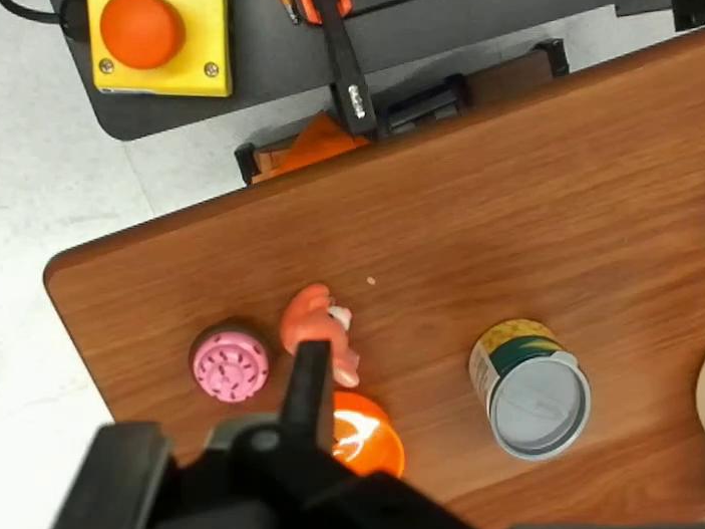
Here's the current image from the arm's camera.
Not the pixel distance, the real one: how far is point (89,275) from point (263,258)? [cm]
approx 10.7 centimetres

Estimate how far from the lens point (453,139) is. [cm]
It's about 45.3 centimetres away.

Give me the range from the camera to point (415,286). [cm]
It's roughly 47.9 centimetres from the lens.

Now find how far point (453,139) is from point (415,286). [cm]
Roughly 9.8 centimetres.

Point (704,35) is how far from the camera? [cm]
It's 44.5 centimetres away.

